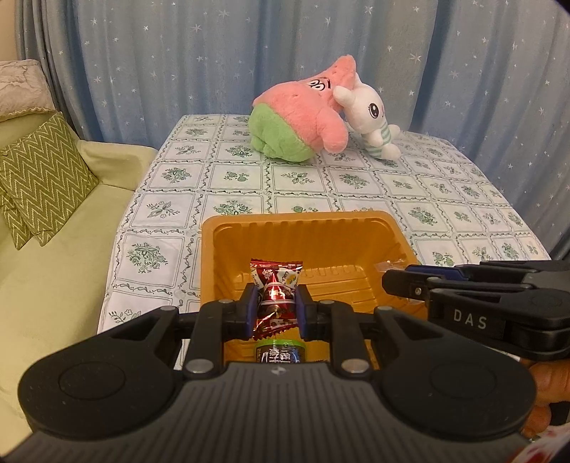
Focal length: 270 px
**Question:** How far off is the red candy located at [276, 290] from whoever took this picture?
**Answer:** 14.8cm

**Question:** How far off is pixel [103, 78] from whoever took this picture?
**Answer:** 76.9cm

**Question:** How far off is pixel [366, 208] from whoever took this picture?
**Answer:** 39.6cm

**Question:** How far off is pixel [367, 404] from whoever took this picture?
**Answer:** 4.6cm

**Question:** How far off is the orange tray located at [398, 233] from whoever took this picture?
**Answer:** 27.7cm

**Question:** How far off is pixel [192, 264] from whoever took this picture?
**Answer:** 29.7cm

